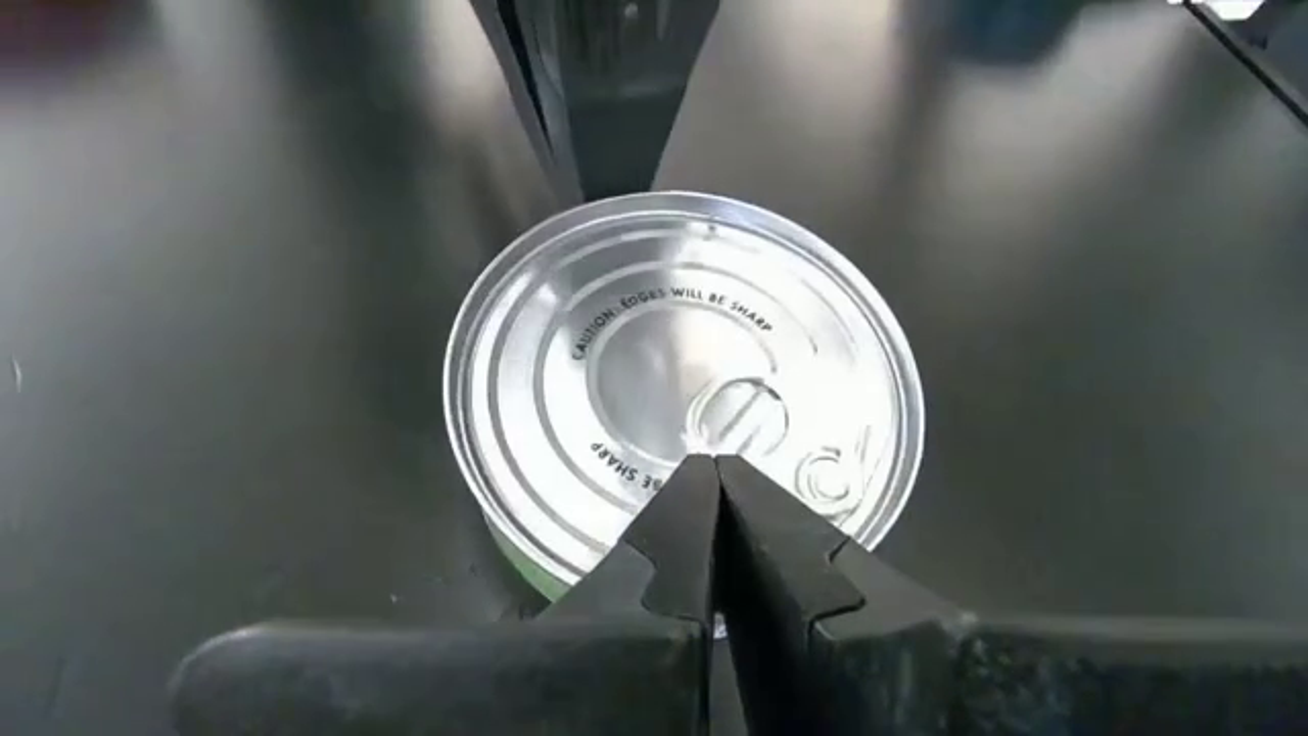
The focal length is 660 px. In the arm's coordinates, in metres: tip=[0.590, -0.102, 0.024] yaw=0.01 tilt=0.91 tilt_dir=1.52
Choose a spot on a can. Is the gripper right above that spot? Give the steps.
Can: pixel (685, 399)
Where the gripper would land: (701, 536)
Error right in the picture ≈ -0.006 m
Error up in the picture ≈ 0.013 m
Picture right, in the arm's axes = (cos(yaw), sin(yaw)) = (cos(0.01), sin(0.01)) = (1.000, 0.010)
Picture up, in the arm's axes = (-sin(yaw), cos(yaw)) = (-0.010, 1.000)
Move = error right × picture right + error up × picture up = -0.006 × (1.000, 0.010) + 0.013 × (-0.010, 1.000) = (-0.006, 0.013) m
New position = tip + move = (0.590, -0.102) + (-0.006, 0.013) = (0.584, -0.089) m
Distance to move = √((-0.006)² + 0.013²) = 0.014 m
Lined up (within 0.02 m)? 0.014 < 0.02, so yes
